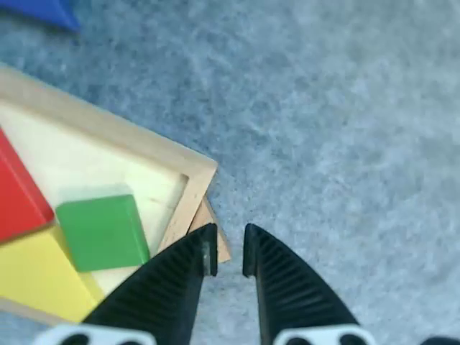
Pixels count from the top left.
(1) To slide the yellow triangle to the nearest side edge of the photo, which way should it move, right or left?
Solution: left
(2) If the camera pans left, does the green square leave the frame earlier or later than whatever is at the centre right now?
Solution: later
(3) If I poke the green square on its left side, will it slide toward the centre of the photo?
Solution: yes
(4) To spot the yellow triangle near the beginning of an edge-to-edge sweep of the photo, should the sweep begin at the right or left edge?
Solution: left
